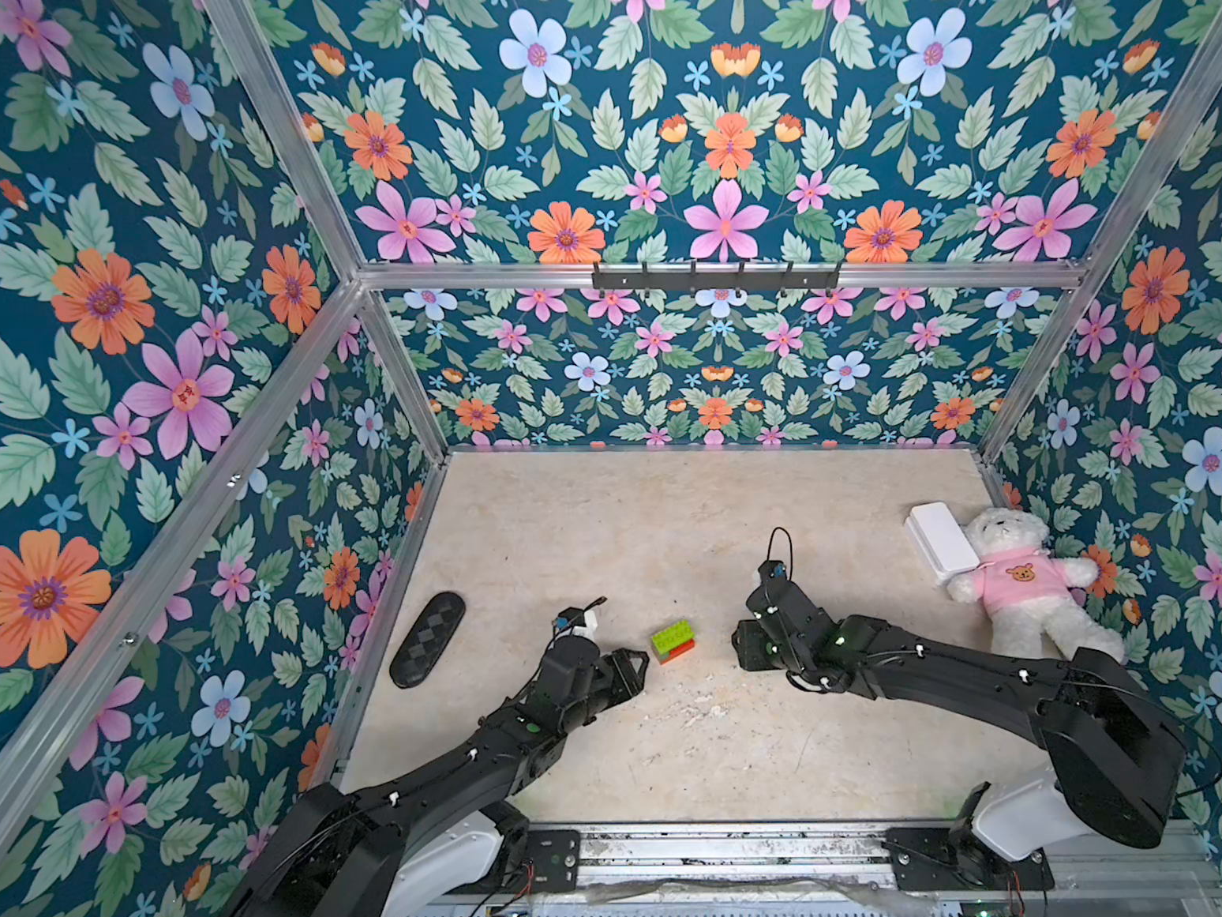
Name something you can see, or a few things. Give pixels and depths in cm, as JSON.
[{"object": "black oval remote pad", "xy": [443, 614], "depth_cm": 95.1}, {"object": "white rectangular box", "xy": [938, 535], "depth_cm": 103.4}]
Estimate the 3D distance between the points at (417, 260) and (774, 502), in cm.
75.0
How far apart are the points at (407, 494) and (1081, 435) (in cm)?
125.7
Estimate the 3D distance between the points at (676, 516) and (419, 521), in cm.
52.1
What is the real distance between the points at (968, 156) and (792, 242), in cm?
26.3
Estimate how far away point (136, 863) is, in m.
0.60
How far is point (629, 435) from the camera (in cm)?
123.6
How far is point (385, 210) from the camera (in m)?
0.88
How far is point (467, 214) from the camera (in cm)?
88.0
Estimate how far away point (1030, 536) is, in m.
0.97
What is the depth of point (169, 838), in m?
0.64
